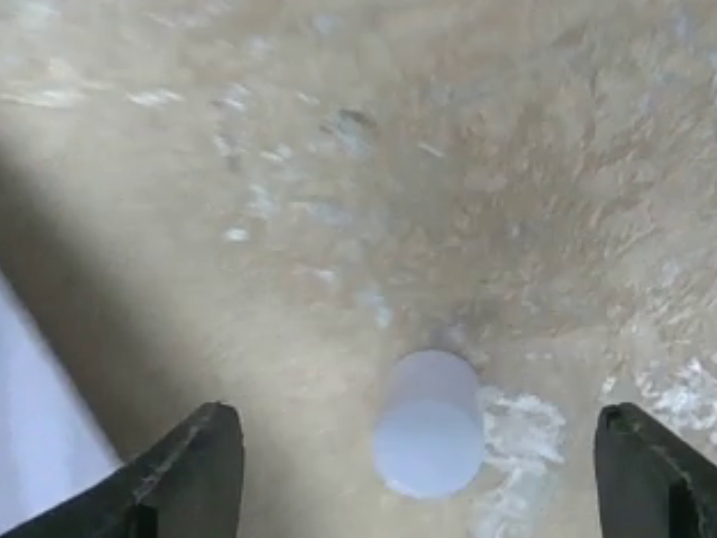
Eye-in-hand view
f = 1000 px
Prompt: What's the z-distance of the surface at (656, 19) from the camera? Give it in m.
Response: ~0.166 metres

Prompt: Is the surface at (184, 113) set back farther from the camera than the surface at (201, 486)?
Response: yes

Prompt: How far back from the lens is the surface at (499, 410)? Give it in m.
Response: ~0.190 metres

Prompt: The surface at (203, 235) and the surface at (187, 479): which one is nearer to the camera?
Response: the surface at (187, 479)

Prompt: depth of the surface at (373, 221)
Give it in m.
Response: ~0.182 metres

